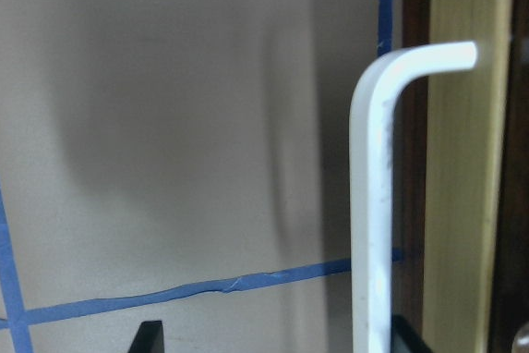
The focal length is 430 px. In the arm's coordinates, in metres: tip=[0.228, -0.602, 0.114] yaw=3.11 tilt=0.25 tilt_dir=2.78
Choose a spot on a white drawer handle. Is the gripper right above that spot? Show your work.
White drawer handle: at (373, 216)
Going straight down, the gripper lands at: (213, 237)
Error right in the image ~ 0.031 m
Error up in the image ~ 0.048 m
Image right, in the arm's axes = (cos(yaw), sin(yaw)) = (cos(3.11), sin(3.11)) = (-1.000, 0.032)
Image up, in the arm's axes = (-sin(yaw), cos(yaw)) = (-0.032, -1.000)
Move = error right * image right + error up * image up = 0.031 * (-1.000, 0.032) + 0.048 * (-0.032, -1.000) = (-0.033, -0.047) m
Goal = tip + move = (0.228, -0.602) + (-0.033, -0.047) = (0.195, -0.649) m
Length of the move = sqrt((-0.033)**2 + (-0.047)**2) = 0.057 m
Lined up (within 0.02 m)? 0.057 >= 0.02, so no
